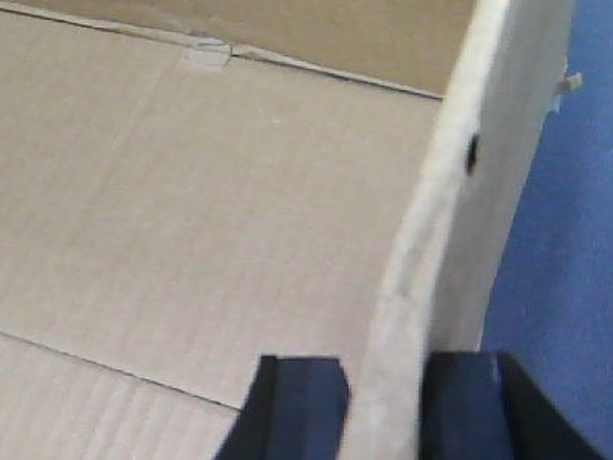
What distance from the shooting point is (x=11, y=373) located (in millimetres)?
308

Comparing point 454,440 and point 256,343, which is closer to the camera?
point 454,440

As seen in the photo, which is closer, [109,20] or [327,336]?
[327,336]

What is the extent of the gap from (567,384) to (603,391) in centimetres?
2.0

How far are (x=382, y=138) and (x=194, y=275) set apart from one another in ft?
0.319

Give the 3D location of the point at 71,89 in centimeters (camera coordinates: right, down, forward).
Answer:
(-10.7, -6.5, 35.7)

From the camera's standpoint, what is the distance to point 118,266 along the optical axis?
1.020 feet

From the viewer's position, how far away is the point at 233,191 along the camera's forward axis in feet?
1.046

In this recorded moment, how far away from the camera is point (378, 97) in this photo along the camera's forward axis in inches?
12.99

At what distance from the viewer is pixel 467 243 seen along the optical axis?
115mm

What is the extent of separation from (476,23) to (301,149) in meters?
0.226

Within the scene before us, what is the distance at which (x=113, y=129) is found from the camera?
34.2 cm

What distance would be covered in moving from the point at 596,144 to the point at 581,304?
0.358ft

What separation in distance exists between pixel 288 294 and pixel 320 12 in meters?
0.114

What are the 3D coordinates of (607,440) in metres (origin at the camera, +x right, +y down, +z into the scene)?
(0.164, 0.115, 0.404)

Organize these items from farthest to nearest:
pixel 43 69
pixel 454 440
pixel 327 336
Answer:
pixel 43 69 > pixel 327 336 > pixel 454 440

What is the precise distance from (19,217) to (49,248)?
22mm

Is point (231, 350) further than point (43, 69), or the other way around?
point (43, 69)

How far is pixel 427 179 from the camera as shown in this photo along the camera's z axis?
0.312 ft

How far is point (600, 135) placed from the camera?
47.5 cm

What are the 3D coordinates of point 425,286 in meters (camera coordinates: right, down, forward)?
(0.015, 0.007, 0.091)

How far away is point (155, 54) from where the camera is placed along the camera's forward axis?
357 millimetres

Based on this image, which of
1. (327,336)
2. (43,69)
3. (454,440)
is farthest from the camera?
(43,69)
